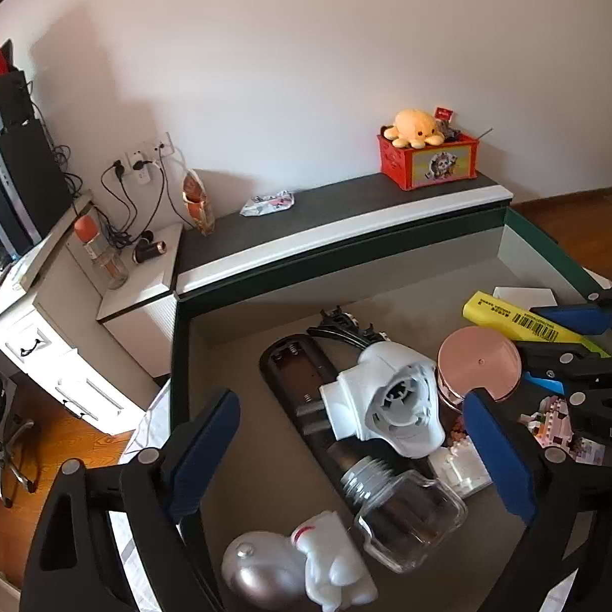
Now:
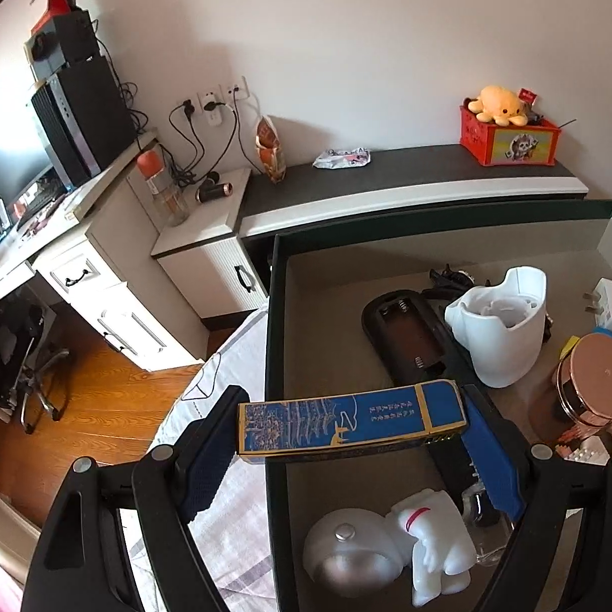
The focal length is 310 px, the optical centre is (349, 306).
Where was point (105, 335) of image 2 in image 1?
[65, 402]
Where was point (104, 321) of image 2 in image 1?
[62, 389]
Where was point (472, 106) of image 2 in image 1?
[387, 134]
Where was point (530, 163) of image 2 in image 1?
[452, 179]
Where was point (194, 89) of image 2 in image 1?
[122, 148]
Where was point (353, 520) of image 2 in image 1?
[253, 540]
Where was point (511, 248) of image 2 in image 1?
[399, 276]
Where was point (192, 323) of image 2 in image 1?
[145, 383]
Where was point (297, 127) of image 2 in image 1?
[222, 178]
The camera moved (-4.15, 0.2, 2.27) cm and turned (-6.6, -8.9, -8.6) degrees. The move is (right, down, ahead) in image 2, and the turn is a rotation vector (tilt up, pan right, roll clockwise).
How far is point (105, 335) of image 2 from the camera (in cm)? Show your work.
Same point in image 1: (65, 402)
Lens distortion: too large to triangulate
Depth ~ 82.5 cm
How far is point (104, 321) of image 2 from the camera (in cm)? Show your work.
Same point in image 1: (62, 389)
Lens distortion: too large to triangulate
Depth ~ 77.4 cm
